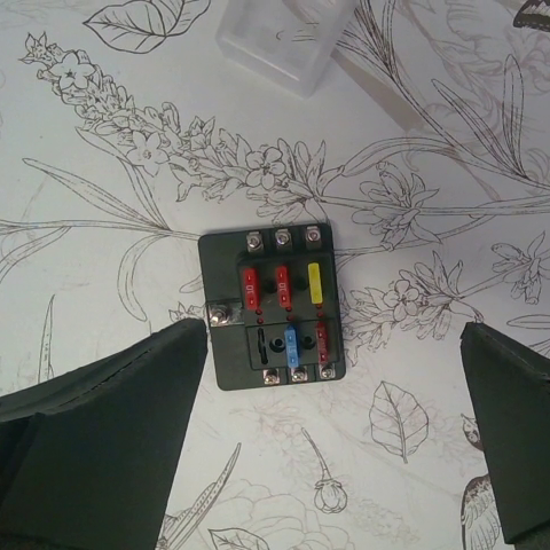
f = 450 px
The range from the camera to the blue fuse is 8.6 inches.
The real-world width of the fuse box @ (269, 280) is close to 2.8 inches.
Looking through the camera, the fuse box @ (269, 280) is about 8.7 inches away.
